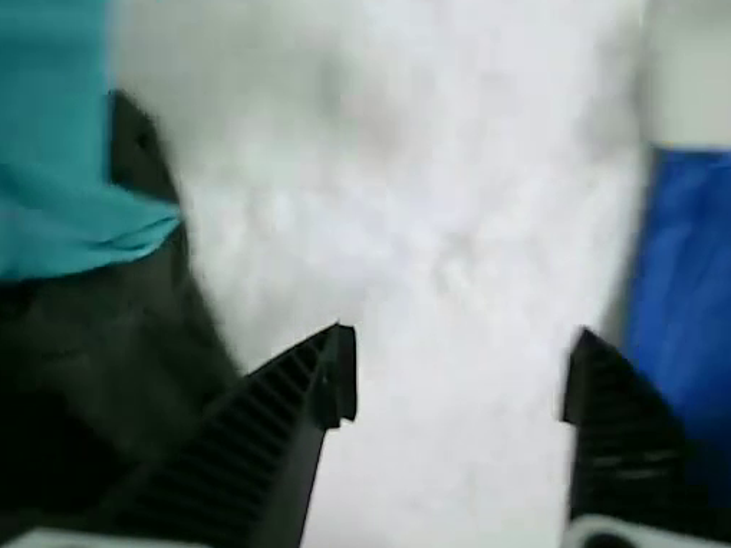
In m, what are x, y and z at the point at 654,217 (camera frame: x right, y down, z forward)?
(0.071, -0.014, 0.158)

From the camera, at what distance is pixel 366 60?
0.141 meters

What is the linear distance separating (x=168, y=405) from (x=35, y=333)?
3.8 centimetres

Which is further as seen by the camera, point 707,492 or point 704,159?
point 704,159

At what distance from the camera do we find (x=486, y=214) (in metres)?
0.162

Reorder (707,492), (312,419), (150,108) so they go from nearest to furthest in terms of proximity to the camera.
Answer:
(707,492), (312,419), (150,108)

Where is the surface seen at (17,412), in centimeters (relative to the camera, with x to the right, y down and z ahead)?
(-6.8, 2.7, 13.0)

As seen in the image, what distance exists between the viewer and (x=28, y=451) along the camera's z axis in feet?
0.439

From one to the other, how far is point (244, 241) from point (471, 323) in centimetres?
6.6

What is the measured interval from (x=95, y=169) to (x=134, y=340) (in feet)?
0.121

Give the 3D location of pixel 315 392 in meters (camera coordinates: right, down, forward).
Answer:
(-0.009, 0.021, 0.116)

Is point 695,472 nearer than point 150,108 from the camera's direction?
Yes

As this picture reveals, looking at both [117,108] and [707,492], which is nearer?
[707,492]

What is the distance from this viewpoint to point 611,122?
14.9cm

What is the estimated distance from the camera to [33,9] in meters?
0.109

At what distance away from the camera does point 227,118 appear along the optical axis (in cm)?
14.9

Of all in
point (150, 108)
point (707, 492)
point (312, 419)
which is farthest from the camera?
point (150, 108)

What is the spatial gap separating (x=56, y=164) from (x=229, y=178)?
4.5 centimetres

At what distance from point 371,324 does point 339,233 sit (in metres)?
0.030

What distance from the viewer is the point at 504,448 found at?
0.205m

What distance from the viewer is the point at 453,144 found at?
0.152 metres

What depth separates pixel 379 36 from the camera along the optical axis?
5.47 inches

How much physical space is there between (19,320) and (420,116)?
92 millimetres
